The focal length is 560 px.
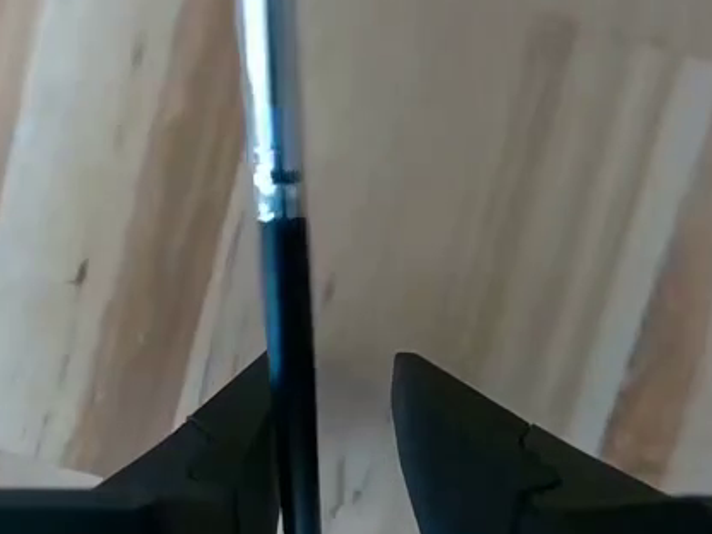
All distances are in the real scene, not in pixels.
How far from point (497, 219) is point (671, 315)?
1.66 inches

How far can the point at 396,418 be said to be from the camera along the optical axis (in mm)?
102

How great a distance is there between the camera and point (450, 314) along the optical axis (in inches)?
4.54

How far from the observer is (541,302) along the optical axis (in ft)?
0.385

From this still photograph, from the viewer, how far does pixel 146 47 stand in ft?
0.341

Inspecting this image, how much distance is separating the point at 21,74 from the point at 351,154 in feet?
0.216

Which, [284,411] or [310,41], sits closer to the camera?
[284,411]

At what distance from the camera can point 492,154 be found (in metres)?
0.114

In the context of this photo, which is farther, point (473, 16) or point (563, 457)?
point (473, 16)

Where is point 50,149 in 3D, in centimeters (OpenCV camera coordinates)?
(-6.0, -2.3, 10.3)

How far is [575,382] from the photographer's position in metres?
0.120

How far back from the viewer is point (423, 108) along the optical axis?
0.366 ft

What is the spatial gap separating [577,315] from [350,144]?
0.191 feet

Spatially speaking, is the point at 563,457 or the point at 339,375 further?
the point at 339,375

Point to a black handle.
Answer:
[291, 315]

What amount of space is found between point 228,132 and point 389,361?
56 mm

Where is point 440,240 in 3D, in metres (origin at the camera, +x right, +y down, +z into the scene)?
(0.017, -0.005, 0.114)

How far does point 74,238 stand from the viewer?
4.13 inches
